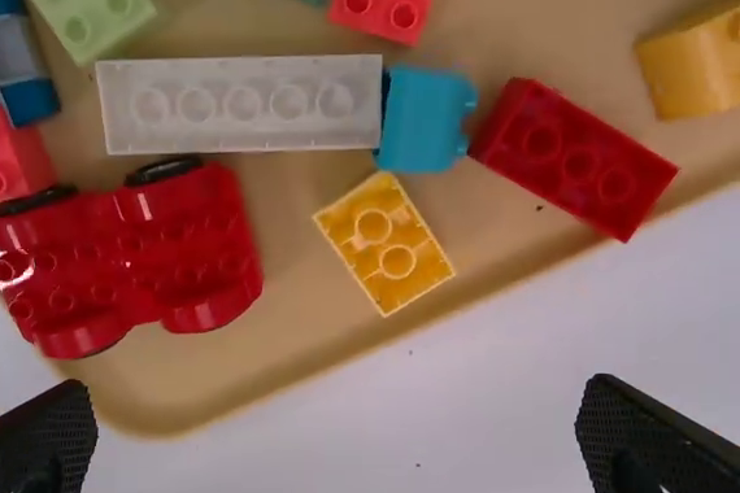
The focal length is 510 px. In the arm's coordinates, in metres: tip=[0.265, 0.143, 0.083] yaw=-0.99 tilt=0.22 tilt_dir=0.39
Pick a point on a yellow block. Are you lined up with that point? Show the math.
Yellow block: at (384, 244)
Where the gripper would land: (325, 239)
Error right in the image ~ 0.021 m
Error up in the image ~ 0.003 m
Image right, in the arm's axes = (cos(yaw), sin(yaw)) = (cos(-0.99), sin(-0.99)) = (0.549, -0.836)
Image up, in the arm's axes = (-sin(yaw), cos(yaw)) = (0.836, 0.549)
Move = error right * image right + error up * image up = 0.021 * (0.549, -0.836) + 0.003 * (0.836, 0.549) = (0.014, -0.016) m
Target = tip + move = (0.265, 0.143) + (0.014, -0.016) = (0.279, 0.127) m
Distance to move = sqrt(0.014**2 + (-0.016)**2) = 0.021 m
Lined up (within 0.02 m)? 0.021 >= 0.02, so no
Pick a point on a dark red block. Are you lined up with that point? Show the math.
Dark red block: at (573, 157)
Where the gripper would land: (325, 239)
Error right in the image ~ 0.087 m
Error up in the image ~ 0.035 m
Image right, in the arm's axes = (cos(yaw), sin(yaw)) = (cos(-0.99), sin(-0.99)) = (0.549, -0.836)
Image up, in the arm's axes = (-sin(yaw), cos(yaw)) = (0.836, 0.549)
Move = error right * image right + error up * image up = 0.087 * (0.549, -0.836) + 0.035 * (0.836, 0.549) = (0.077, -0.054) m
Target = tip + move = (0.265, 0.143) + (0.077, -0.054) = (0.342, 0.089) m
Distance to move = sqrt(0.077**2 + (-0.054)**2) = 0.094 m
Lined up (within 0.02 m)? 0.094 >= 0.02, so no
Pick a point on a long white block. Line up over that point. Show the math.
Long white block: at (243, 104)
Where the gripper would land: (325, 239)
Error right in the image ~ -0.028 m
Error up in the image ~ 0.053 m
Image right, in the arm's axes = (cos(yaw), sin(yaw)) = (cos(-0.99), sin(-0.99)) = (0.549, -0.836)
Image up, in the arm's axes = (-sin(yaw), cos(yaw)) = (0.836, 0.549)
Move = error right * image right + error up * image up = -0.028 * (0.549, -0.836) + 0.053 * (0.836, 0.549) = (0.029, 0.053) m
Target = tip + move = (0.265, 0.143) + (0.029, 0.053) = (0.294, 0.196) m
Distance to move = sqrt(0.029**2 + 0.053**2) = 0.060 m
Lined up before the move (within 0.02 m)? 0.060 >= 0.02, so no
